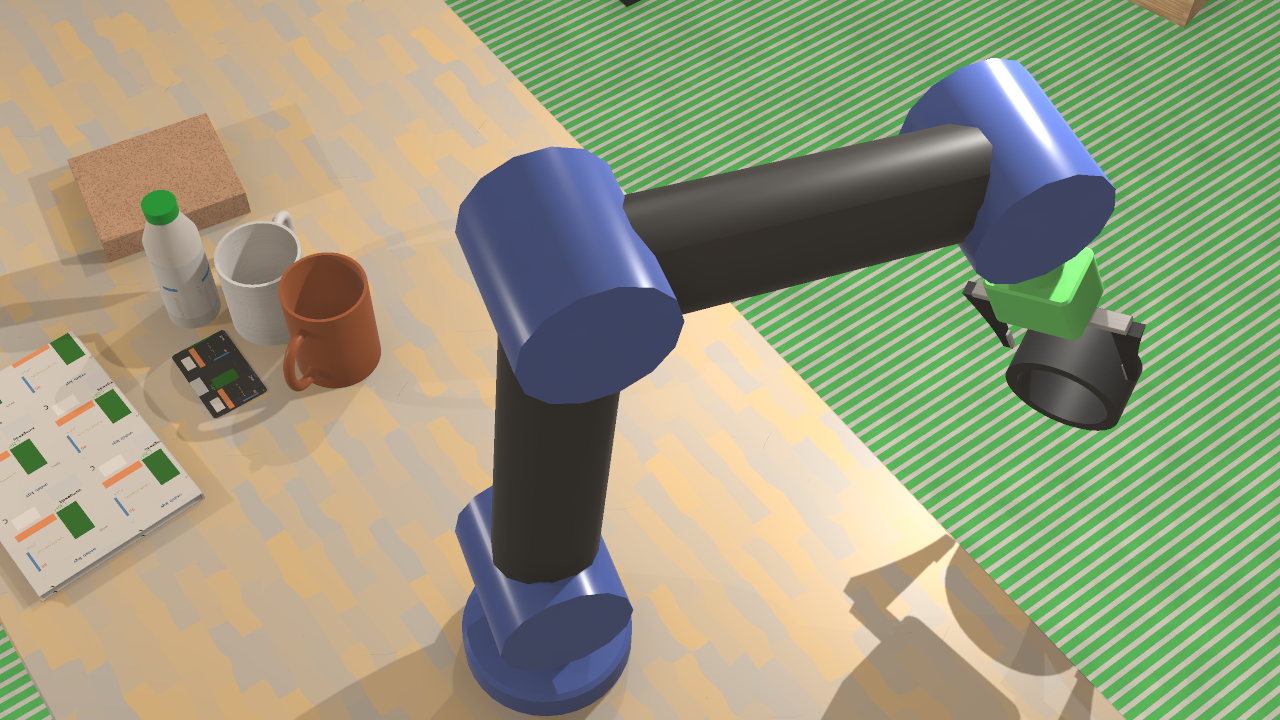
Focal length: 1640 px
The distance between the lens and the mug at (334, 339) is 1.4m.
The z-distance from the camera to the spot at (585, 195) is 0.9m.
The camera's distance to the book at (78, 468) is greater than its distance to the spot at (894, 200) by 0.4m.
